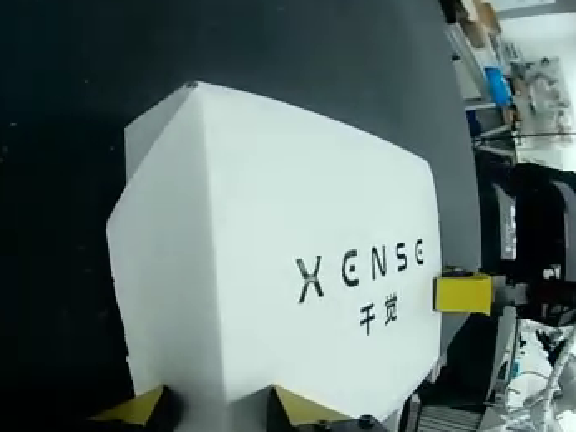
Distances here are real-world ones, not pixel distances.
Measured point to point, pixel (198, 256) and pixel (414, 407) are 70.5 in apart.
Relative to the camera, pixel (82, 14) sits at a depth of 4.0 in.
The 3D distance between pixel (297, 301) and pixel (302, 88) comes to 5.1 in.
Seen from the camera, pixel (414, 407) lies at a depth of 58.2 in.
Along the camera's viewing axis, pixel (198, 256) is 3.7 in out.
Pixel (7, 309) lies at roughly 3.0 in from the camera.
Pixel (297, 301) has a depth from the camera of 4.7 in.
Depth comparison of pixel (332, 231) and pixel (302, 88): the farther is pixel (302, 88).
